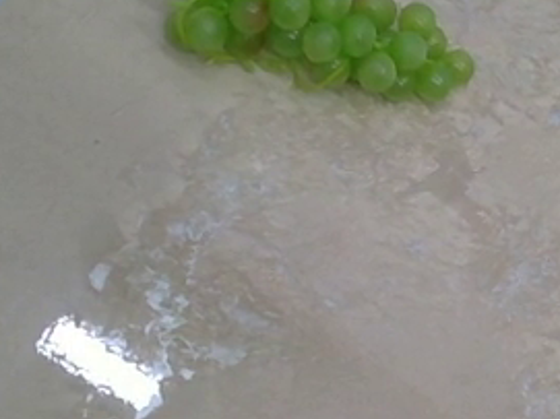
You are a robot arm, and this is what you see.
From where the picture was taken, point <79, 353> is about 34 cm away.
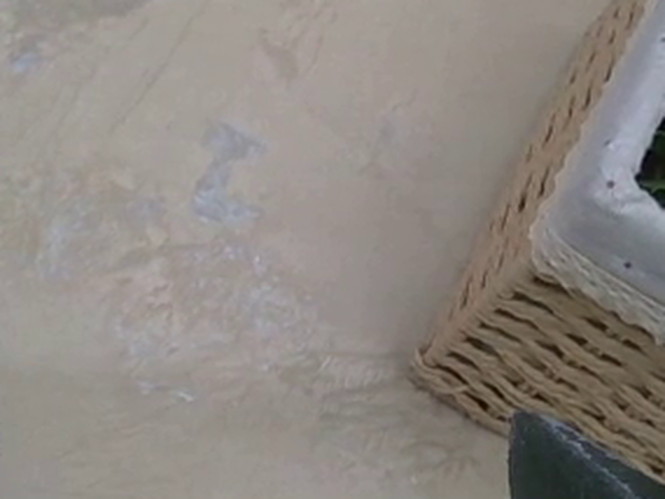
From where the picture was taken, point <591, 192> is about 27 cm away.
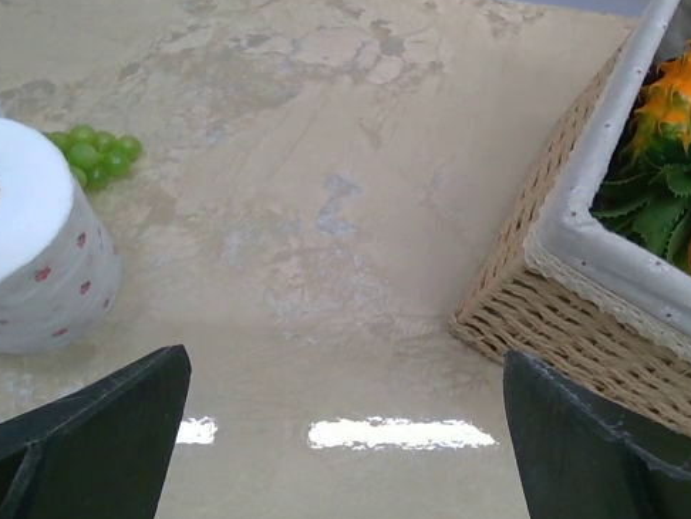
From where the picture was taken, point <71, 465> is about 9 cm away.
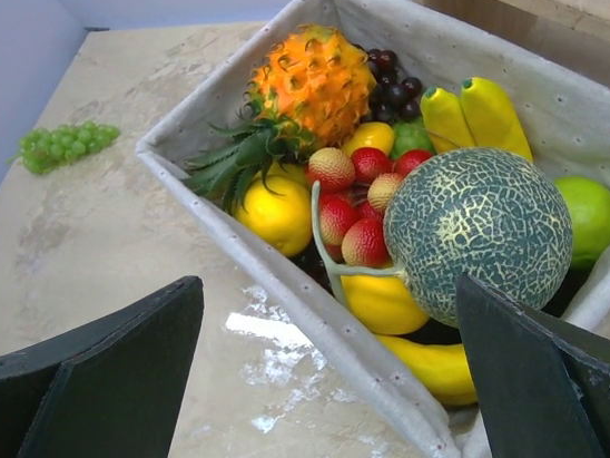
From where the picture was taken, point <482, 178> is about 24 cm away.
